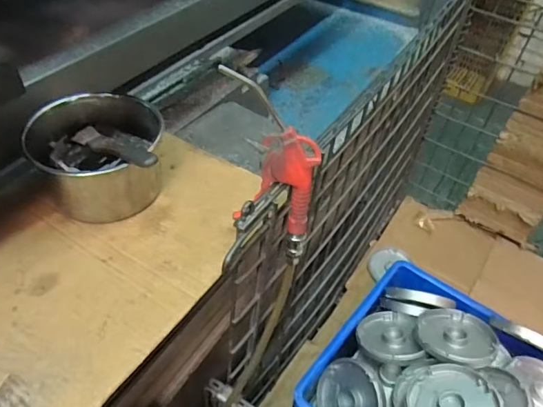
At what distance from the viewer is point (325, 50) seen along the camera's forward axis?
3.676 feet

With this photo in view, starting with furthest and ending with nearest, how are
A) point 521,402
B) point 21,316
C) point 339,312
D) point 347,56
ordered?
point 339,312 → point 347,56 → point 521,402 → point 21,316

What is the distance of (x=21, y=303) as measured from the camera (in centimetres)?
44.2

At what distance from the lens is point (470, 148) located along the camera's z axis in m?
1.268

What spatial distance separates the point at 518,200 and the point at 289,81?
76.5cm

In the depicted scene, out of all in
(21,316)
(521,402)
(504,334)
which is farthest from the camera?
(504,334)

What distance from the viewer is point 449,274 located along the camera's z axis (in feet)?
4.399

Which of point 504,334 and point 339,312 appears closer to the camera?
point 504,334

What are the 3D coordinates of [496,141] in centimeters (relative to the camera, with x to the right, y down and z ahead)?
(61.3, -16.8, 120.5)

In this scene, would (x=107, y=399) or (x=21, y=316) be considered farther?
(x=21, y=316)

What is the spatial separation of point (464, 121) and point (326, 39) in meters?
0.450

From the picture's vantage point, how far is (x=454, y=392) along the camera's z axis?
2.329ft

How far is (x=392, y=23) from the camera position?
49.01 inches

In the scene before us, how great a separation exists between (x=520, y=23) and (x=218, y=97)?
756 millimetres

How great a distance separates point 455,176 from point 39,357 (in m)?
1.271

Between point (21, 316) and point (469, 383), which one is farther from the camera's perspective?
point (469, 383)

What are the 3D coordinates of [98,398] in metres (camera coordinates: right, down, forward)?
(-0.149, 0.168, 0.386)

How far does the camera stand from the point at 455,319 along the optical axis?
85.6 centimetres

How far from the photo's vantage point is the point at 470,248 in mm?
1372

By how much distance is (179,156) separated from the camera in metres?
0.618

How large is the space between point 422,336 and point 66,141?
2.177 ft

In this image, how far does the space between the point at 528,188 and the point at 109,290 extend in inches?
46.78

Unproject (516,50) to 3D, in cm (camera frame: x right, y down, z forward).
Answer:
(58.4, -36.6, 105.6)
